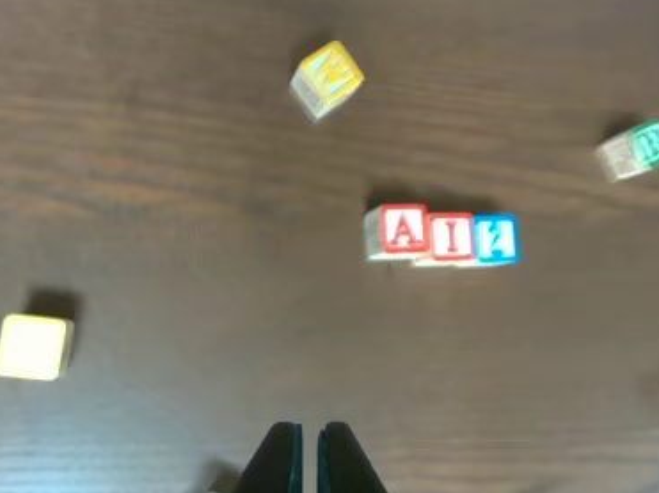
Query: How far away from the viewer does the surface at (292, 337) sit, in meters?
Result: It's about 0.352m away.
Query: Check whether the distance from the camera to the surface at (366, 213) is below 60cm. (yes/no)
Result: yes
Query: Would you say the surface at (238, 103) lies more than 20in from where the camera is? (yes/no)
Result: no
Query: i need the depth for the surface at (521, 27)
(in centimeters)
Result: 42.4cm or so.
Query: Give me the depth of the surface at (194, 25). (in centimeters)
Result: About 35.9cm.
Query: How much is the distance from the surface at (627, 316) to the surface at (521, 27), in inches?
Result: That's roughly 8.8in.
